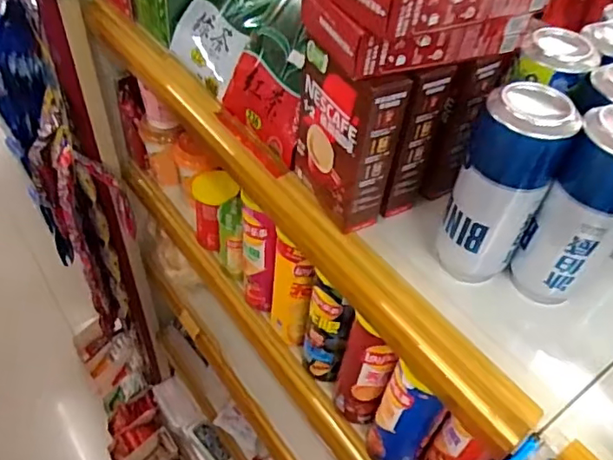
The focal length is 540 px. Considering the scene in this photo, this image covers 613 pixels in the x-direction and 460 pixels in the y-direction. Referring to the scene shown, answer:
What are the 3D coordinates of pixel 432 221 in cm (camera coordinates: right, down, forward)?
(11.9, -0.8, 51.0)

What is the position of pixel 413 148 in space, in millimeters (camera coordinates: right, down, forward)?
(92, -70, 465)

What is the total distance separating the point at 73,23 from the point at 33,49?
0.29m

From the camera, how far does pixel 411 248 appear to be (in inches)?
19.22

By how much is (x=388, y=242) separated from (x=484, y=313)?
0.10 metres

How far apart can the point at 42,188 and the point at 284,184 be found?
2.327ft

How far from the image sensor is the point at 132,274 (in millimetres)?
1234

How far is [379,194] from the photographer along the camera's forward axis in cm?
48.1

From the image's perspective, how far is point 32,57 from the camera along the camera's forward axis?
41.16 inches

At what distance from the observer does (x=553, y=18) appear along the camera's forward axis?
676 millimetres

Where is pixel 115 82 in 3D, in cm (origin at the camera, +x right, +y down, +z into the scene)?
(-32.6, -25.2, 92.2)

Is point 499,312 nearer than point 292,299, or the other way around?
point 499,312

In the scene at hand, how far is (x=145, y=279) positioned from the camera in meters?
1.26

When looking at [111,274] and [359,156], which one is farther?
[111,274]

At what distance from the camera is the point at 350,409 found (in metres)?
0.67

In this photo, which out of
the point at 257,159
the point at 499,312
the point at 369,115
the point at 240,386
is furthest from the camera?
the point at 240,386

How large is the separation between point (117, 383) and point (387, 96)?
167.2cm

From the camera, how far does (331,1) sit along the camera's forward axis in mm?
389

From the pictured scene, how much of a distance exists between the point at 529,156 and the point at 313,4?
0.20m

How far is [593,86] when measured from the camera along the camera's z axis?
0.41 m

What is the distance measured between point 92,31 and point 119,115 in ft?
0.55

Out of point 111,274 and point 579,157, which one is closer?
point 579,157

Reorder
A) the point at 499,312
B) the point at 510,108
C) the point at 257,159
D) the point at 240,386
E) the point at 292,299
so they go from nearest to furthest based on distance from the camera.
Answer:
the point at 510,108 → the point at 499,312 → the point at 257,159 → the point at 292,299 → the point at 240,386
